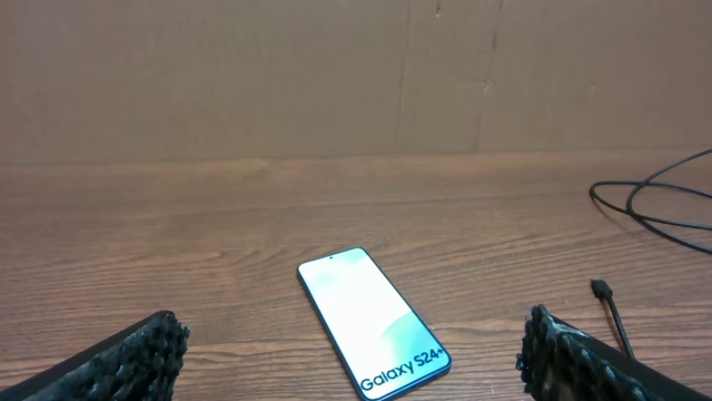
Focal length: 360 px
Input: Can you confirm the phone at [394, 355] lies to the right of the end effector? Yes or no?
Output: Yes.
Input: how far do I still have to push forward to be even with the phone
Report lengths in cm.
Output: It's 12.4 cm.
Input: In the gripper frame, how far must I translate up or down so I'm aligned with the phone, in cm?
Output: Estimate: 15.4 cm down.
